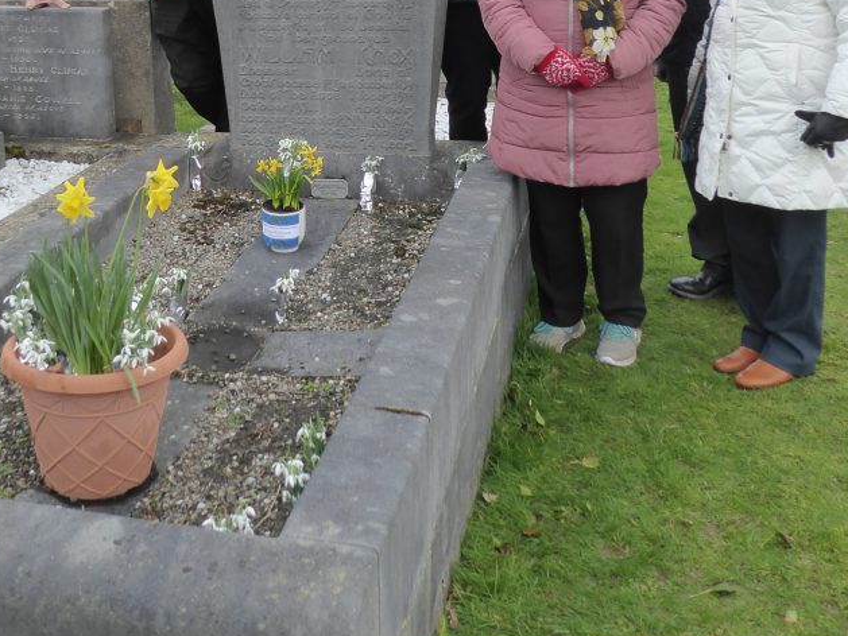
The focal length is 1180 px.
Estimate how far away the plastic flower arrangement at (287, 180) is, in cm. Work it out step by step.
Endpoints: (287, 138), (287, 212)
Real span: about 28.0 cm
Span in pixels = 212 - 138 = 74 px
Depth = focal length * real span / span in pixels = 1180 * 28.0 / 74 = 446.5 cm
